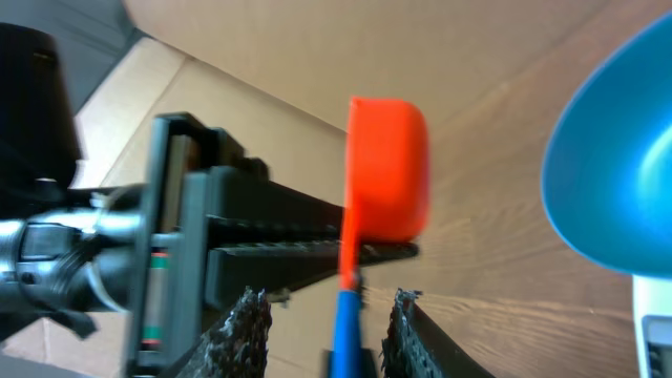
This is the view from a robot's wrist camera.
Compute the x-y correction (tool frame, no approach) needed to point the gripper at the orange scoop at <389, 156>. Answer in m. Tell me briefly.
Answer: Adjust 0.019 meters to the right and 0.032 meters up.
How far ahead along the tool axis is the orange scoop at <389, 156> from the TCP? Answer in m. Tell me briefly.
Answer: Around 0.038 meters to go.
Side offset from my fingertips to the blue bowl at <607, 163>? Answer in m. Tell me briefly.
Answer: About 0.209 meters to the right.
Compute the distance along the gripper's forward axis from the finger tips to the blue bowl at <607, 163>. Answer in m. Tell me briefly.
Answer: 0.173 meters.
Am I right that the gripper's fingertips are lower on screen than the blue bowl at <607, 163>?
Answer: Yes.
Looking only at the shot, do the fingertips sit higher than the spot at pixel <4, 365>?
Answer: Yes.
